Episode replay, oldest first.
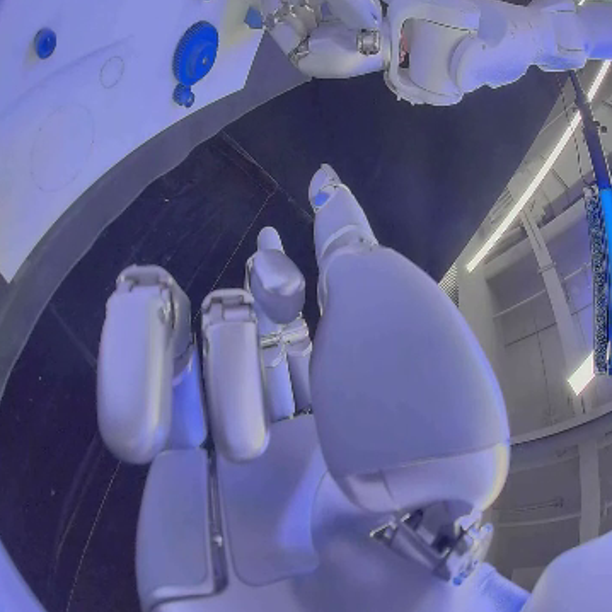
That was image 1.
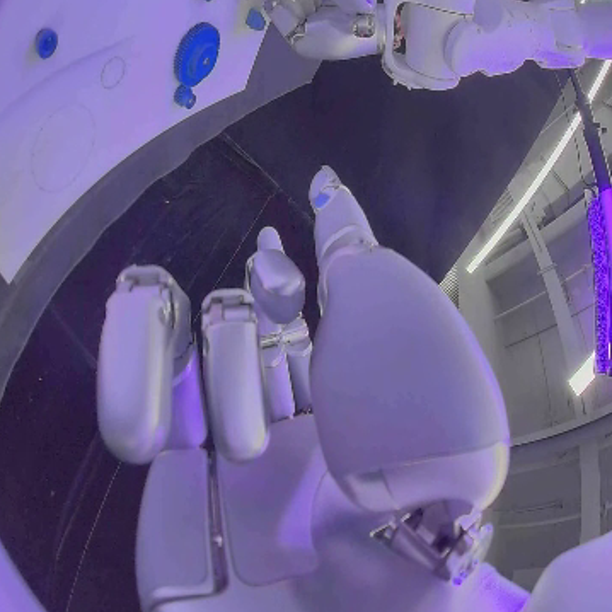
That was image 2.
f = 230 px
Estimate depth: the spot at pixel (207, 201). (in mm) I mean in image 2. 814 mm.
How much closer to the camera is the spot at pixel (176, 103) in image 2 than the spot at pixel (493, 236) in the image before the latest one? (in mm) 1670 mm.
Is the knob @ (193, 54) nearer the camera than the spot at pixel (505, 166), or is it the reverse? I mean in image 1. The knob @ (193, 54).
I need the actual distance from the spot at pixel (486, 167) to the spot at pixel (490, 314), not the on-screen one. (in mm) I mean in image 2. 1955 mm.
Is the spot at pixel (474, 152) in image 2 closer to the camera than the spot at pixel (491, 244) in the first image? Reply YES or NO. YES.
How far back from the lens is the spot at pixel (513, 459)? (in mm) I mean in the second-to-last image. 1129 mm.
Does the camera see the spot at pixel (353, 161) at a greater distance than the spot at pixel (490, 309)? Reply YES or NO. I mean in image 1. NO.
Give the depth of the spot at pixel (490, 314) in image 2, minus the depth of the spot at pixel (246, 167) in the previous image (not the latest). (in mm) 1259 mm.
